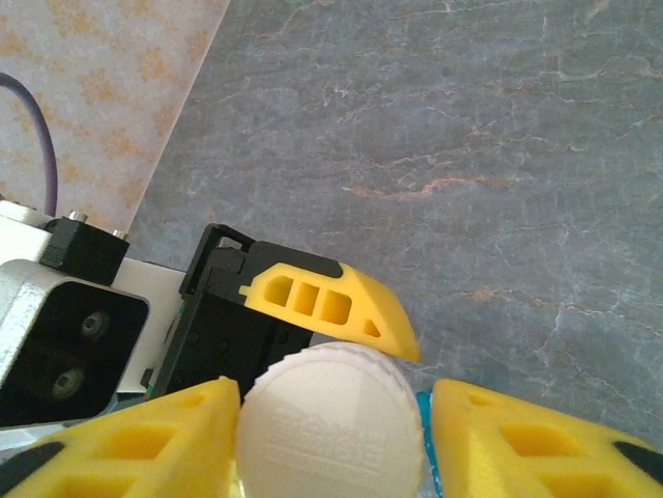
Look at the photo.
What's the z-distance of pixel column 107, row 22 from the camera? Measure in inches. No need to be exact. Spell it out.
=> Twenty-three inches.
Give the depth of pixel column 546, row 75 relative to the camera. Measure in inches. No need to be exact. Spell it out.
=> Fourteen inches.
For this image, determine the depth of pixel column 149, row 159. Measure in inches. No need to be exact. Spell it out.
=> Twenty-nine inches.
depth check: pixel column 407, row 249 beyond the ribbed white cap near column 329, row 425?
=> Yes.
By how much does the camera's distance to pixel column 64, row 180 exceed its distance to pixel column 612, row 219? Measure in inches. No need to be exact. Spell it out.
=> Thirteen inches.
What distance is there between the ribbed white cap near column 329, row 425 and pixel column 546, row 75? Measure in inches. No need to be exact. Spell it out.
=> Fifteen inches.
